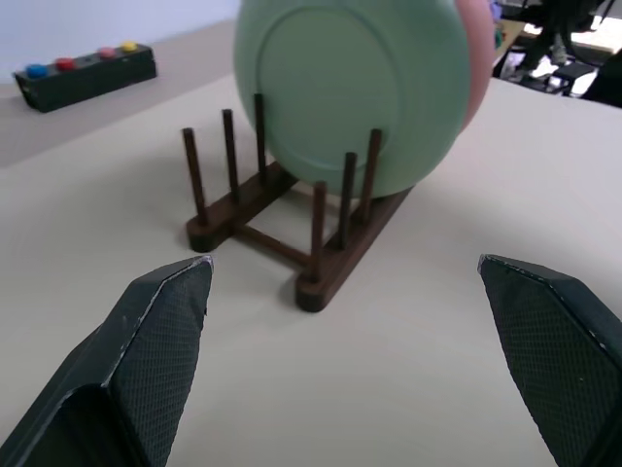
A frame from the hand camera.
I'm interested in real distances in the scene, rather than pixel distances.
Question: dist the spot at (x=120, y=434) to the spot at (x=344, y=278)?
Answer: ~8.9 in.

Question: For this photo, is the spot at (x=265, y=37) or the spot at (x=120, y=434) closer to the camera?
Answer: The spot at (x=120, y=434).

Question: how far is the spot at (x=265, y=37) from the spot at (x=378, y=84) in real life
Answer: ~3.6 in.

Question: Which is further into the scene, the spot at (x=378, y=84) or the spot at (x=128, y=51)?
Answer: The spot at (x=128, y=51).

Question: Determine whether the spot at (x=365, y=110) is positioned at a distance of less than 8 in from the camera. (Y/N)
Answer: N.

